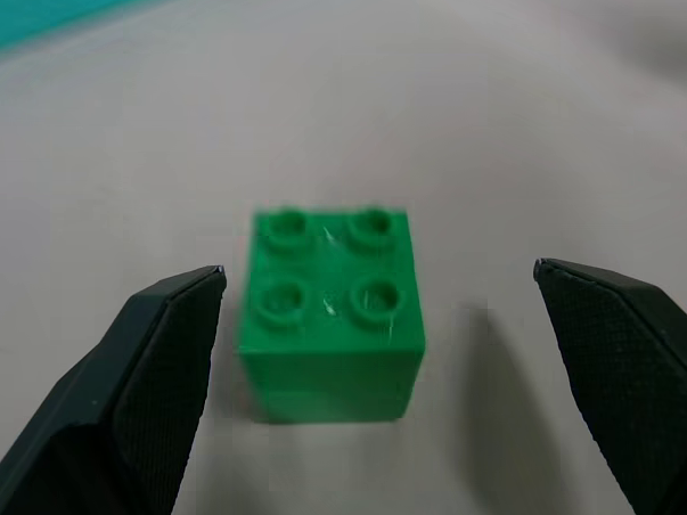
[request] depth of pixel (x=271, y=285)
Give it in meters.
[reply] 0.084
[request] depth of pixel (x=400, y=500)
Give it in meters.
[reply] 0.091
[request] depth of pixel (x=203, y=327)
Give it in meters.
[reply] 0.083
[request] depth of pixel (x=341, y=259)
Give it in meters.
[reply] 0.088
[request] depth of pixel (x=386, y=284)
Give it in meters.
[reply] 0.083
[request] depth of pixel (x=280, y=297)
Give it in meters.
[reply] 0.083
